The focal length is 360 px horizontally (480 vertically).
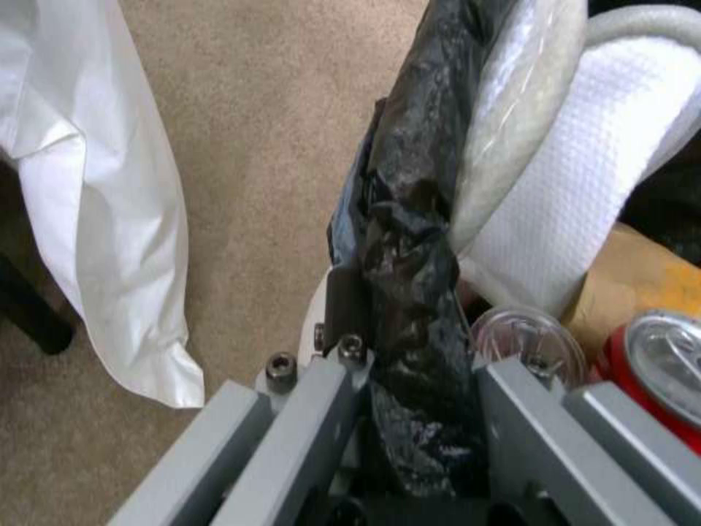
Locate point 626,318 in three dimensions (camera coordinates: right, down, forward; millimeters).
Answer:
(131, 21, 166)

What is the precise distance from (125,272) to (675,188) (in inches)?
14.15

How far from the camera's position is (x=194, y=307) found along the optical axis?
396 millimetres

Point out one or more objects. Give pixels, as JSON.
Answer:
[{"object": "clear round plastic lid", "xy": [527, 342]}]

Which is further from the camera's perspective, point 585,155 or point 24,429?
point 24,429

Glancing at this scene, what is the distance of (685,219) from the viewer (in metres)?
0.19

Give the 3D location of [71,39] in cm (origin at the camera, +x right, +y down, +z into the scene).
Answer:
(-14.0, -8.3, 17.9)

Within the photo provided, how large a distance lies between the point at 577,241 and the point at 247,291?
337 millimetres

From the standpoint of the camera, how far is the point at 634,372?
0.440ft

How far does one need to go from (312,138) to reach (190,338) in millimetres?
270

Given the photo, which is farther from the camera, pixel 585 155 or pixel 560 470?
pixel 585 155

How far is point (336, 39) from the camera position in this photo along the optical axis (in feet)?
2.03

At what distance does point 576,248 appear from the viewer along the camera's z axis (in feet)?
0.57

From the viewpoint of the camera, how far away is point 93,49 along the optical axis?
0.20m

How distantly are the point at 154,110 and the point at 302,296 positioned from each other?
0.712ft

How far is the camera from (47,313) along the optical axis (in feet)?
1.03

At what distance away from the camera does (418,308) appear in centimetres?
8.9

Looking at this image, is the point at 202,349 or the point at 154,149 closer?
the point at 154,149
